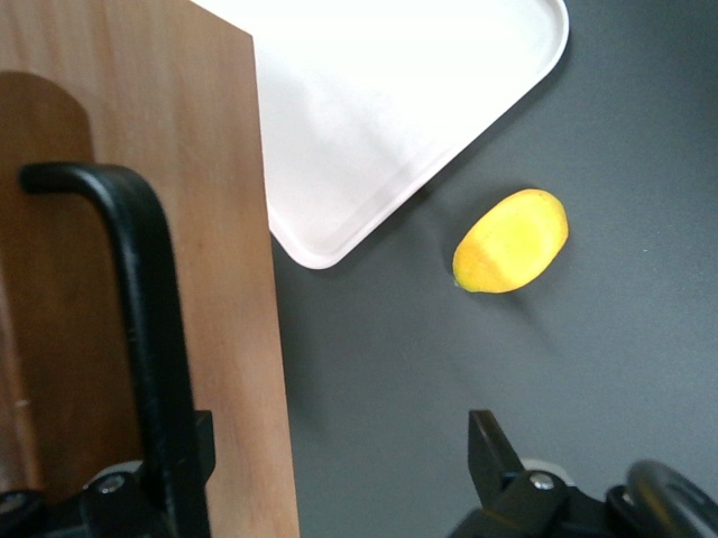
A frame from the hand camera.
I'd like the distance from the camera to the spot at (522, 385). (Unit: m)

About 0.336 m

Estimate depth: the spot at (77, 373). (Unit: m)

About 0.120 m

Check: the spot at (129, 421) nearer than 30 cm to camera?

Yep

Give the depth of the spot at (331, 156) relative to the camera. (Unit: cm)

About 35.7 cm

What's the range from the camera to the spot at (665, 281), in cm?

About 28.9 cm

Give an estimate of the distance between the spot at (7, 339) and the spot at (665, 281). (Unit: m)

About 0.344 m

